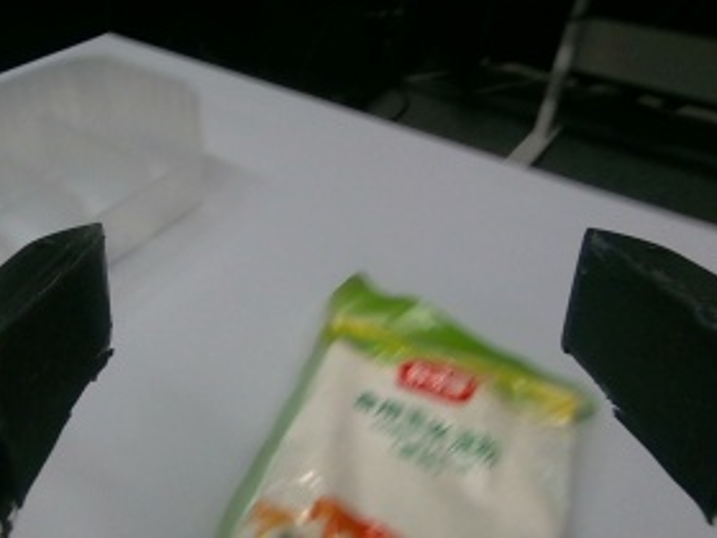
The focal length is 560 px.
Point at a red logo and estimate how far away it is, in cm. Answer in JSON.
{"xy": [434, 377], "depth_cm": 29.0}
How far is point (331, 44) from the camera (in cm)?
175.6
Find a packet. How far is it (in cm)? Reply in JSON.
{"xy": [423, 439], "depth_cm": 26.2}
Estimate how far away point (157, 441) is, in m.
0.29
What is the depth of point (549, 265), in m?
0.39
